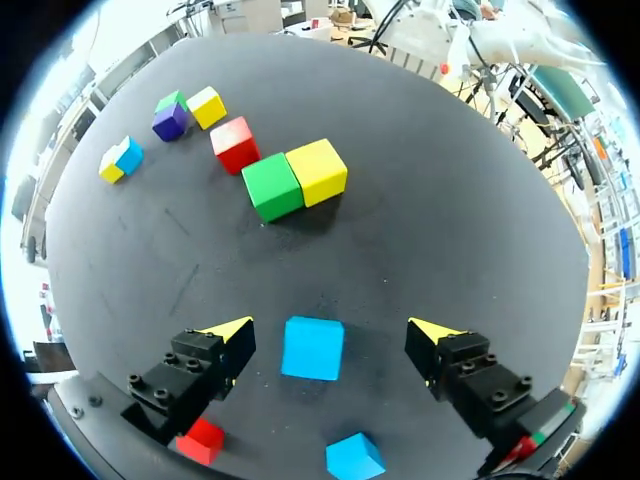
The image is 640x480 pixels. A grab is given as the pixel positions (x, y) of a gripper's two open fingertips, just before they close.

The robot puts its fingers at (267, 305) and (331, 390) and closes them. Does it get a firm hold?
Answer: Yes

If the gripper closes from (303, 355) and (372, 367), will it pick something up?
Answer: No

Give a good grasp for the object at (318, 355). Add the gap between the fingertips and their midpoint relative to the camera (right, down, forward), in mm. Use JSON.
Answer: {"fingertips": [[271, 339], [356, 344]], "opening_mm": 54, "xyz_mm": [-10, 61, 120]}

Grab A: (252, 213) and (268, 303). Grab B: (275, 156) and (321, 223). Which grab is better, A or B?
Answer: B

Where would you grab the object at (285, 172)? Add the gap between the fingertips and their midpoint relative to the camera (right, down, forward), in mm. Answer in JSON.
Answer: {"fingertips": [[271, 152], [319, 231]], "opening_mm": 77, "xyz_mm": [-27, -41, 144]}

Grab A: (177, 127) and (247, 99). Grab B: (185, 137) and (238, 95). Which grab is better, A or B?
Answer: B

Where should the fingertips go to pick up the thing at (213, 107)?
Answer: [[188, 128], [229, 99]]

